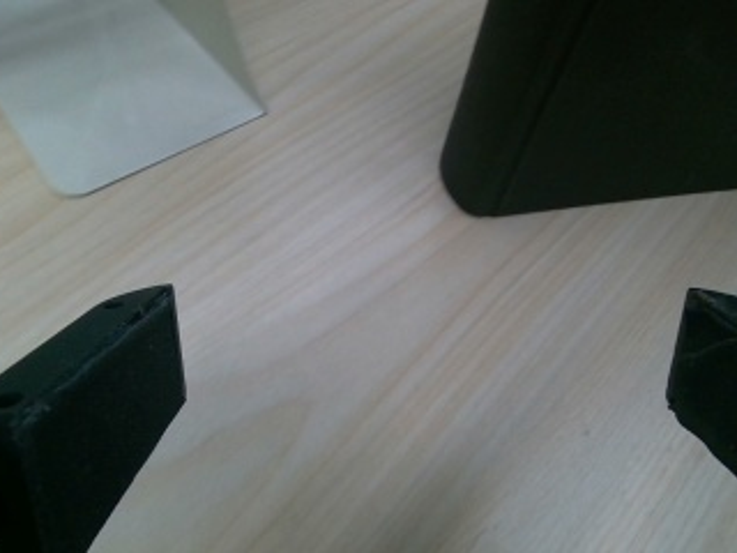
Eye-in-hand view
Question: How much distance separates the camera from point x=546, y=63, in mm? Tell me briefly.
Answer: Point x=546, y=63 is at a depth of 134 millimeters.

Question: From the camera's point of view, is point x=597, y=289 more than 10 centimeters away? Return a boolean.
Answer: True

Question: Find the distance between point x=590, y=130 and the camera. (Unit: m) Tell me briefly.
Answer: The range from the camera to point x=590, y=130 is 0.157 meters.

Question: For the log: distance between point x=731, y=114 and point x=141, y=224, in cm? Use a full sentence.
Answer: A string stretched from point x=731, y=114 to point x=141, y=224 would measure 20.4 centimeters.

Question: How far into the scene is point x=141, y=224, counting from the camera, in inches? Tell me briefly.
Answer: From the lens, point x=141, y=224 is about 6.8 inches away.

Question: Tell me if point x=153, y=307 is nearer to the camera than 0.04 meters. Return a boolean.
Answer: False

